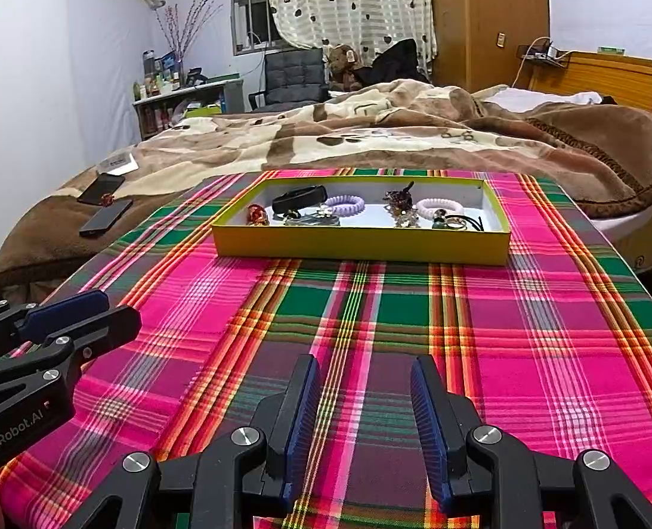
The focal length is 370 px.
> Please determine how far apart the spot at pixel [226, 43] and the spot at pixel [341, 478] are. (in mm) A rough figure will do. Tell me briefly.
They're about 3023 millimeters apart.
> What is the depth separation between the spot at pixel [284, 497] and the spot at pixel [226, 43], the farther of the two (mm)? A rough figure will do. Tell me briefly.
The spot at pixel [226, 43] sits 2357 millimeters further back.
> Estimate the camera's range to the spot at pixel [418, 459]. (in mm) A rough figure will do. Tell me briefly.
That's 157 millimeters.
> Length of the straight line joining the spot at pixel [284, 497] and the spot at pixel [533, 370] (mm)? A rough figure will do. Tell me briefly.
I'd say 189 millimeters.
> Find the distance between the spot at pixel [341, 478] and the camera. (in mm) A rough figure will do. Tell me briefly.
Estimated at 153 millimeters.
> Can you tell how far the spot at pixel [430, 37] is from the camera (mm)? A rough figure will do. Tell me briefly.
2261 millimeters or so.
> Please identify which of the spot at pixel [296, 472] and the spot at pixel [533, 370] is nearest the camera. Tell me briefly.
The spot at pixel [296, 472], I think.
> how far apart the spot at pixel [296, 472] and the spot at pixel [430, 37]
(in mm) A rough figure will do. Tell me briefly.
They're about 2893 millimeters apart.
